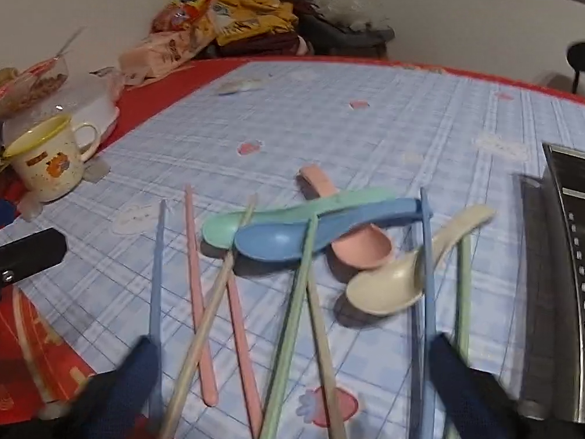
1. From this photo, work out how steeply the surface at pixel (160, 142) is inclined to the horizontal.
~0 deg
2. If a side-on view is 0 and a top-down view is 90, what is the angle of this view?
~39 deg
